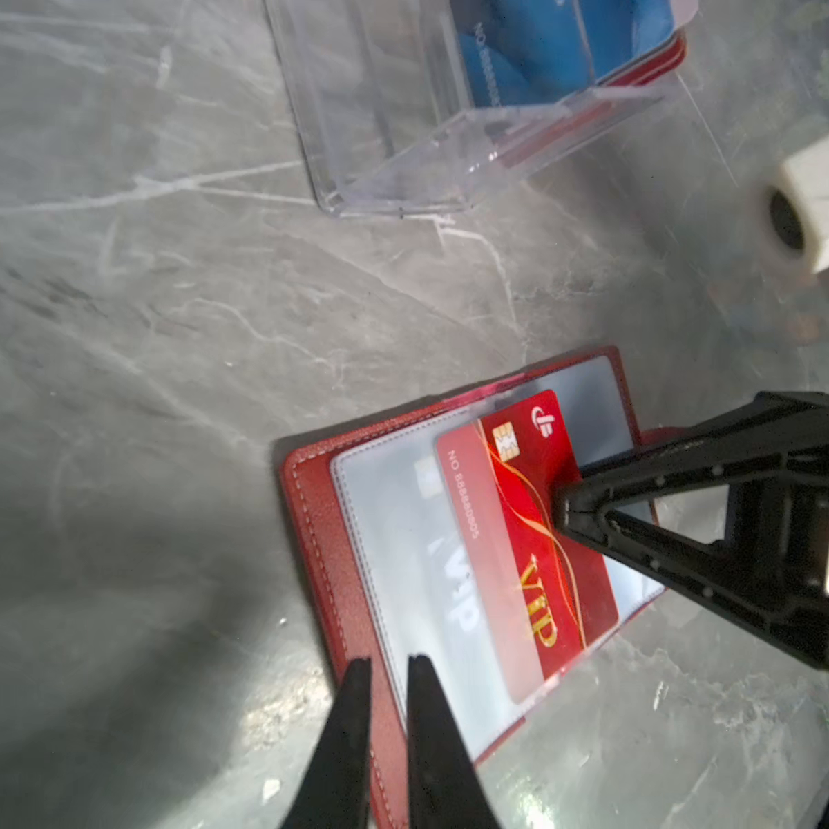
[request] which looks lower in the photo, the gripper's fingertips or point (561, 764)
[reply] point (561, 764)
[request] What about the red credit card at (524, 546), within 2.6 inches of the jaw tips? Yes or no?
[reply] no
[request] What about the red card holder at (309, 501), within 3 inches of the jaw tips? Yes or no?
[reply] yes
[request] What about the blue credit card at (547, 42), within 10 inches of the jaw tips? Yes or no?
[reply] yes
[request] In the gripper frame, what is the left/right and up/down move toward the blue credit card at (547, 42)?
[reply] right by 1.8 inches; up by 4.7 inches
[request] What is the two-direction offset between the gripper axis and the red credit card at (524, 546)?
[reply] right by 1.8 inches; down by 1.0 inches
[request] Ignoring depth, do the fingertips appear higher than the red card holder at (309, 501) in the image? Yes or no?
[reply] no
